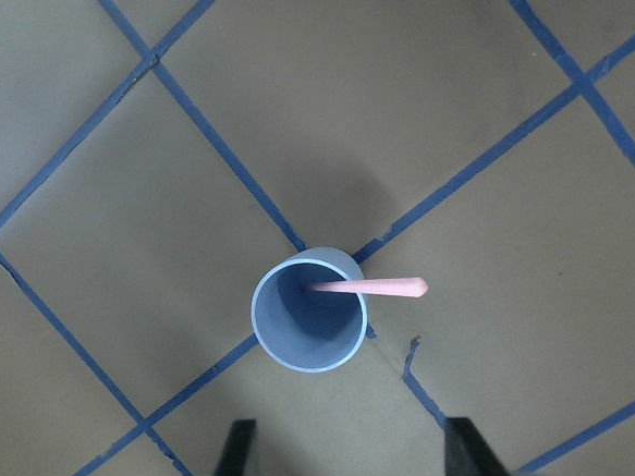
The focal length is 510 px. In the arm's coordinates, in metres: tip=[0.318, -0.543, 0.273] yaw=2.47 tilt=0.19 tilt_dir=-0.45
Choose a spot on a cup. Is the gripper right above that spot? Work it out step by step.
Cup: pixel (310, 312)
Where the gripper would land: (387, 280)
Offset right in the picture ≈ -0.063 m
Offset up in the picture ≈ -0.024 m
Picture right, in the arm's axes = (cos(yaw), sin(yaw)) = (cos(2.47), sin(2.47)) = (-0.783, 0.622)
Picture up, in the arm's axes = (-sin(yaw), cos(yaw)) = (-0.622, -0.783)
Move = offset right × picture right + offset up × picture up = -0.063 × (-0.783, 0.622) + (-0.024) × (-0.622, -0.783) = (0.064, -0.020) m
Target = tip + move = (0.318, -0.543) + (0.064, -0.020) = (0.382, -0.563) m
Length of the move = √(0.064² + (-0.020)²) = 0.067 m
Lined up (within 0.02 m)? 0.067 ≥ 0.02, so no
